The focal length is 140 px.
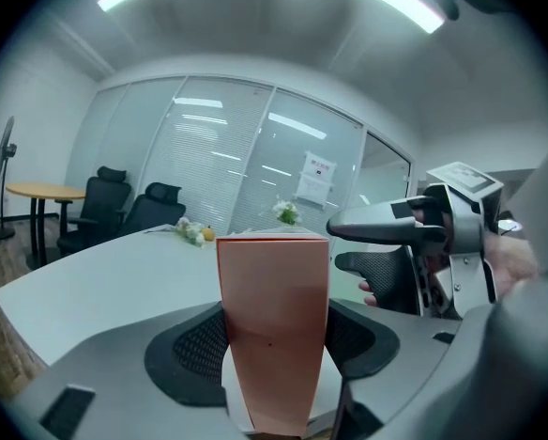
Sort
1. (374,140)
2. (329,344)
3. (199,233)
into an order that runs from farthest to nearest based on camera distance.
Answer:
(374,140) → (199,233) → (329,344)

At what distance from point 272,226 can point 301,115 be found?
1224 millimetres

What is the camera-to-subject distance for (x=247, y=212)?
1328 millimetres

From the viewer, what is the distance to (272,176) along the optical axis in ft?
4.381

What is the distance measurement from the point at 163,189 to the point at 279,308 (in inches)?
55.16

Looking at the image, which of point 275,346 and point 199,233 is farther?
point 199,233

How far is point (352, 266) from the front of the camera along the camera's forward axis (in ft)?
0.552

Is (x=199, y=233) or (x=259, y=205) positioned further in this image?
(x=259, y=205)

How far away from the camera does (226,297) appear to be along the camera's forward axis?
7.1 cm

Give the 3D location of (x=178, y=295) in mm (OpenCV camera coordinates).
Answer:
(-240, 186, 287)

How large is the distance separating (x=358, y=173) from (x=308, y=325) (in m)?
1.731

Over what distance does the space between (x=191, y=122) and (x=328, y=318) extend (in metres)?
1.831

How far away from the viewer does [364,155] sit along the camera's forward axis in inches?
58.46

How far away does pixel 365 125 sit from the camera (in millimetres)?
1397

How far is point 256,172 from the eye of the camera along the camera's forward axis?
1319 mm

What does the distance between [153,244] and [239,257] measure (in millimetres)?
675

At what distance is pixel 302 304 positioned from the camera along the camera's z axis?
6.9 centimetres

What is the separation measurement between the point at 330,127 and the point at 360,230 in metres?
1.727

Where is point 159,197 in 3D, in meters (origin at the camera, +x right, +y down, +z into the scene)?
(-0.974, -0.205, 1.028)

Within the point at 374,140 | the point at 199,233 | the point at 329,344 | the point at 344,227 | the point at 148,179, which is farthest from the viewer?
the point at 374,140

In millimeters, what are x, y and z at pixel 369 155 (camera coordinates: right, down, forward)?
(1166, -811, 1499)

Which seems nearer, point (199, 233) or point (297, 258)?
point (297, 258)

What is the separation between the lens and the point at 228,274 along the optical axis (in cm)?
7.1
